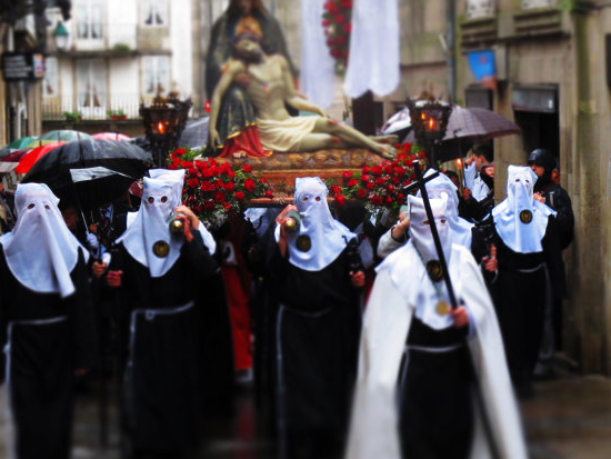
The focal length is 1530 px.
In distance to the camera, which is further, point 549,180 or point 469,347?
point 549,180

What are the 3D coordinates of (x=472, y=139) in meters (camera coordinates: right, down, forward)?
(1.77, -0.95, 16.22)

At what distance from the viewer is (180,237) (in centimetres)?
1013

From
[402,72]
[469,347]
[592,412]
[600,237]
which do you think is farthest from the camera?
[402,72]

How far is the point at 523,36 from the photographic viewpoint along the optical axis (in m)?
16.6

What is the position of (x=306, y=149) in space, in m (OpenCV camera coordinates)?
(0.01, -0.72, 13.90)

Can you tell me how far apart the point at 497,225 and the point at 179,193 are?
10.9ft

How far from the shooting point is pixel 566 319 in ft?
47.0

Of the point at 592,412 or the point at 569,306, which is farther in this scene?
the point at 569,306

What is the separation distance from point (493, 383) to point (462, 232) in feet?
10.4

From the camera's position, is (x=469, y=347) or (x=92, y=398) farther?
(x=92, y=398)

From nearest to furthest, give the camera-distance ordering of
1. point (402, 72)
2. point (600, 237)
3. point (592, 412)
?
point (592, 412) < point (600, 237) < point (402, 72)

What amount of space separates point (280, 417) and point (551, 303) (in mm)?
4089

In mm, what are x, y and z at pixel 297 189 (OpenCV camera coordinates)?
(-57, -275, 10561)

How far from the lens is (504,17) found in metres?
17.4

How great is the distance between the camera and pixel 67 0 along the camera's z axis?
45.5 ft

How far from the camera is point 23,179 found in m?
13.7

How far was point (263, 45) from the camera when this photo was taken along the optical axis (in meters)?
14.6

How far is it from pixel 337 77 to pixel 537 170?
7.57 feet

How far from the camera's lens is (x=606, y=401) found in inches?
478

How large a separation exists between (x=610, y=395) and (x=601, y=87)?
2820mm

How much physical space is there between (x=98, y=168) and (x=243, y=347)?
2062 mm

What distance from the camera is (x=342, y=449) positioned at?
9671mm
